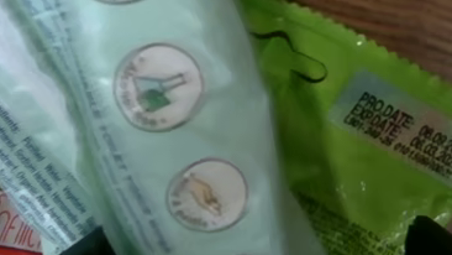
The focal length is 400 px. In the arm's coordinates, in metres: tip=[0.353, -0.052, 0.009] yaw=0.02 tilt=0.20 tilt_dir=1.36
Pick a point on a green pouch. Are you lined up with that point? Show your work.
Green pouch: pixel (397, 146)
Spot straight below the gripper: (266, 239)
Error right in the image: about 0.035 m
Error up in the image: about 0.016 m
Image right, in the arm's axes = (cos(yaw), sin(yaw)) = (cos(0.02), sin(0.02)) = (1.000, 0.020)
Image up, in the arm's axes = (-sin(yaw), cos(yaw)) = (-0.020, 1.000)
Move = error right * image right + error up * image up = 0.035 * (1.000, 0.020) + 0.016 * (-0.020, 1.000) = (0.035, 0.017) m
Target = tip + move = (0.353, -0.052) + (0.035, 0.017) = (0.388, -0.035) m
Length of the move = sqrt(0.035^2 + 0.017^2) = 0.039 m
Lined up (within 0.02 m)? 0.039 >= 0.02, so no
